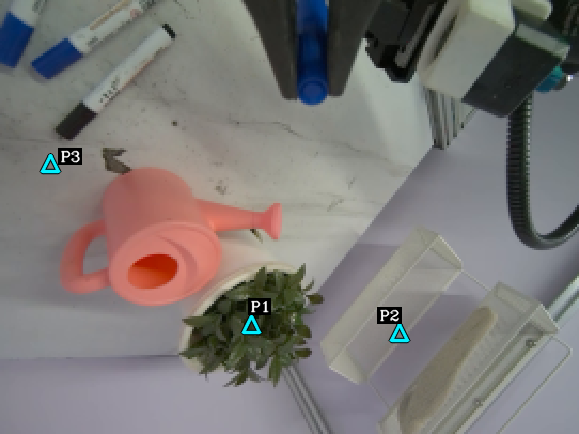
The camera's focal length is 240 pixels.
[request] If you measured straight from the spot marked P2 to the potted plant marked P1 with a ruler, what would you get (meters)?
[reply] ~0.416m
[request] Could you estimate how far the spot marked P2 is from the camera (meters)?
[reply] ~0.524m
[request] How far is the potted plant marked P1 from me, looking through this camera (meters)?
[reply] ~0.260m
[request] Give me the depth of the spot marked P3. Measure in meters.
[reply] ~0.263m
